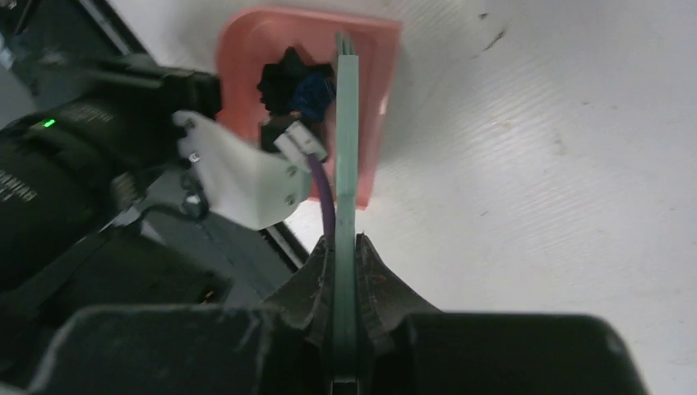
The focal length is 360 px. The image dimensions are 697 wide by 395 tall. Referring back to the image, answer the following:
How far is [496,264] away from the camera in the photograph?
300 millimetres

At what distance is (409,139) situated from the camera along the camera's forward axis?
0.27 m

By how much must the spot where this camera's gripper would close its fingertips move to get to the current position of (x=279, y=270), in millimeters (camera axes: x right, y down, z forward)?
(-73, 57, 233)

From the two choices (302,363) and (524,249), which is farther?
(524,249)

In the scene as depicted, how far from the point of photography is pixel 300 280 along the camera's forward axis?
93mm

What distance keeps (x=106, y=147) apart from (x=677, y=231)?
354 millimetres

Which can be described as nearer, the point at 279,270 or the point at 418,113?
the point at 418,113

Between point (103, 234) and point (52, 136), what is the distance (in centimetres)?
5.5

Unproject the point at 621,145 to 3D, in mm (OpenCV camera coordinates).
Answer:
(179, -36, 231)

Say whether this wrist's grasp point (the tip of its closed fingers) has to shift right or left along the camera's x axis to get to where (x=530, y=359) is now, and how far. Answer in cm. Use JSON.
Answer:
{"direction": "right", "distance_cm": 1.7}

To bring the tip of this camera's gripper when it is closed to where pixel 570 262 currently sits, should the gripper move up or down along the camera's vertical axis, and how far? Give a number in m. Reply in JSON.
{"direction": "down", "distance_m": 0.031}

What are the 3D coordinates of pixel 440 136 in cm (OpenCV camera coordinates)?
(6.8, -4.8, 26.3)

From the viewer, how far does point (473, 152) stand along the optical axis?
0.858ft

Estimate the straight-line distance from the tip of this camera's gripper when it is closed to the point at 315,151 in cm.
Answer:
7.1

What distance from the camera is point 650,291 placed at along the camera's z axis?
0.27 m

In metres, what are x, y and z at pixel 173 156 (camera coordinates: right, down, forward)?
(-0.102, -0.025, 0.205)

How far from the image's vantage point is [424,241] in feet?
1.02

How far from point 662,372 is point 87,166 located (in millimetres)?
440

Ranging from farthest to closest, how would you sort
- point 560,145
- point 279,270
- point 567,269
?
point 279,270, point 567,269, point 560,145

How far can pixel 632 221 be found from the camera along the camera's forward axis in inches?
9.88

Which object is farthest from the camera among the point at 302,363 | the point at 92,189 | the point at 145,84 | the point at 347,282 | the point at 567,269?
the point at 567,269

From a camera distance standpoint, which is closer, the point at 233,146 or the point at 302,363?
the point at 302,363

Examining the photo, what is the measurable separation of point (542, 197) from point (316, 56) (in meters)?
0.20

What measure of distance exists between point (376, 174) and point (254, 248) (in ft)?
0.55

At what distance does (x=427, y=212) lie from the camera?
0.30m

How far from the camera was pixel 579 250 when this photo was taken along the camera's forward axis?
273mm

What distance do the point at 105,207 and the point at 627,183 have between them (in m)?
0.31
